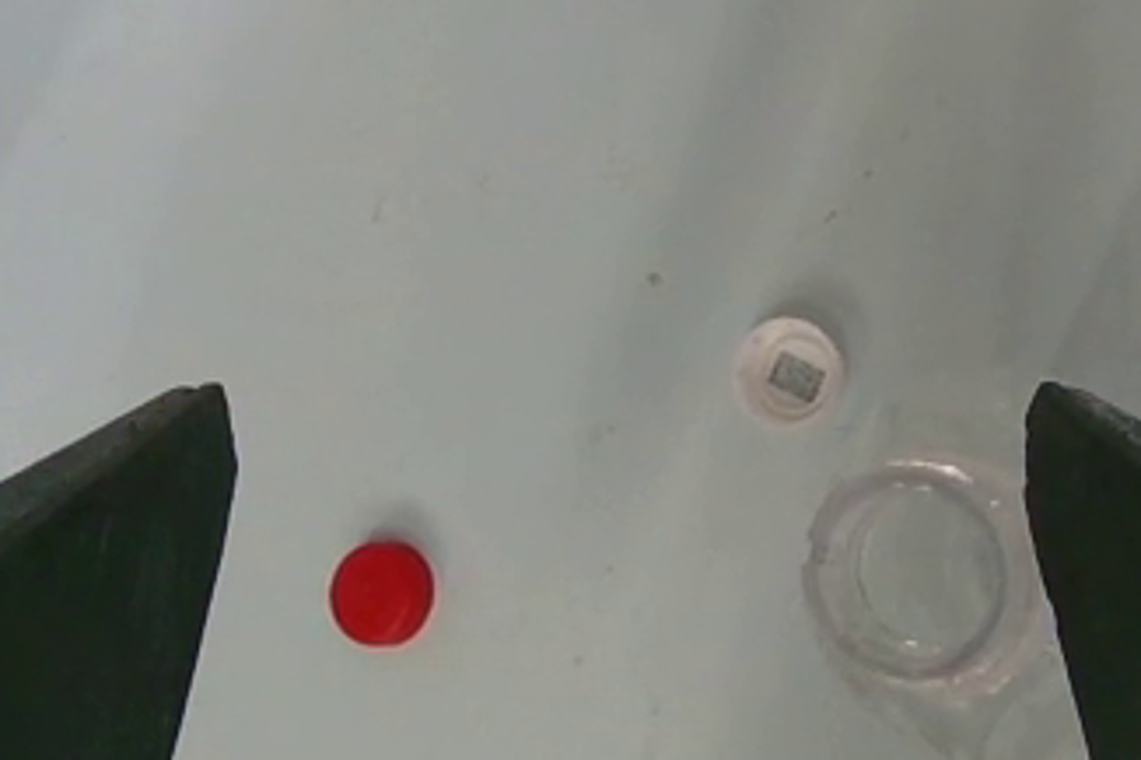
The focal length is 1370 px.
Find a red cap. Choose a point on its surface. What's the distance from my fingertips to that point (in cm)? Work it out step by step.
Where the fingertips would meet: at (623, 412), depth ≈ 14.9 cm
Red cap: at (383, 583), depth ≈ 42.6 cm
Ahead = object depth - fingertip depth = 42.6 - 14.9 = 27.7 cm
Right of the fingertips ≈ -7.7 cm
Down from the fingertips ≈ 8.5 cm
Total distance = √(ahead² + right² + down²) = √(27.7² + (-7.7)² + 8.5²) = 30.0 cm
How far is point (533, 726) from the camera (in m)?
0.41
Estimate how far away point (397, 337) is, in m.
0.45
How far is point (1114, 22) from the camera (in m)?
0.38
